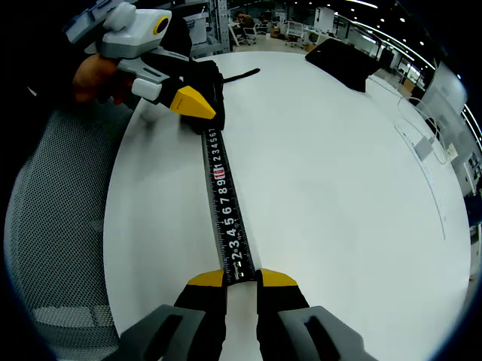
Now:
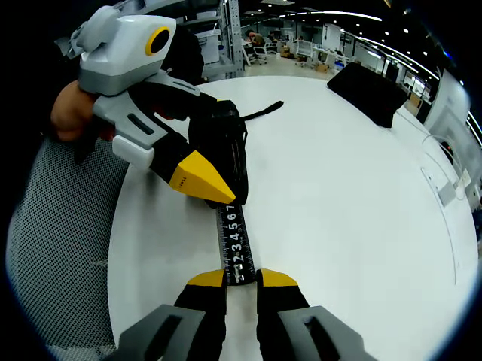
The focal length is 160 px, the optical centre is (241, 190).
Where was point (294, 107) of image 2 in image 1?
[269, 72]
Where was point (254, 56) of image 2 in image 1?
[243, 37]
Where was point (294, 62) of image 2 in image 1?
[284, 43]
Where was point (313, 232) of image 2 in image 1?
[278, 151]
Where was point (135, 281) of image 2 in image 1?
[130, 205]
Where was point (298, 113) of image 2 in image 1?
[272, 76]
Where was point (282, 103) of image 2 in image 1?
[258, 70]
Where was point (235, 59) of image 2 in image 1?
[222, 39]
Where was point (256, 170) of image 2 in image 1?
[232, 113]
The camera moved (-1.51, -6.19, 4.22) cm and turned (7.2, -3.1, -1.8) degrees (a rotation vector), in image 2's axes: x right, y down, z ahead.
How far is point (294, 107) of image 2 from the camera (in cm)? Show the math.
In image 1: (269, 72)
Lens distortion: too large to triangulate
Depth by eye ≈ 26.3 cm
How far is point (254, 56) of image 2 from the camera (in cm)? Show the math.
In image 1: (243, 37)
Lens distortion: too large to triangulate
Depth by eye ≈ 307.3 cm
